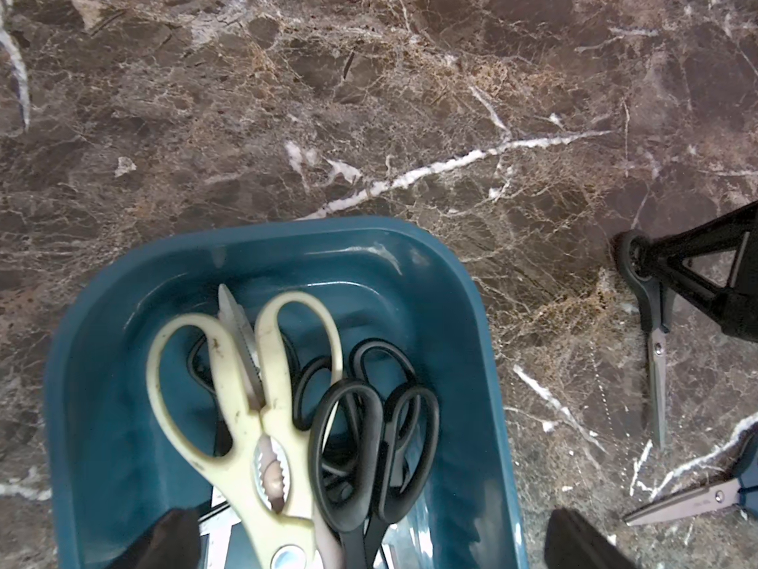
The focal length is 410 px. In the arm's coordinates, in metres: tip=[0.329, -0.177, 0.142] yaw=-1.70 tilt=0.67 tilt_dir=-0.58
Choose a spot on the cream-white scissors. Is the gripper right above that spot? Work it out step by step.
Cream-white scissors: at (267, 491)
Where the gripper would land: (302, 444)
Gap right in the picture ≈ -0.015 m
Gap up in the picture ≈ -0.019 m
Picture right, in the arm's axes = (cos(yaw), sin(yaw)) = (cos(-1.70), sin(-1.70)) = (-0.129, -0.992)
Picture up, in the arm's axes = (-sin(yaw), cos(yaw)) = (0.992, -0.129)
Move = gap right · picture right + gap up · picture up = -0.015 · (-0.129, -0.992) + (-0.019) · (0.992, -0.129) = (-0.017, 0.017) m
New position = tip + move = (0.329, -0.177) + (-0.017, 0.017) = (0.312, -0.160) m
Distance to move = √((-0.017)² + 0.017²) = 0.024 m
Lined up (within 0.02 m)? 0.024 ≥ 0.02, so no
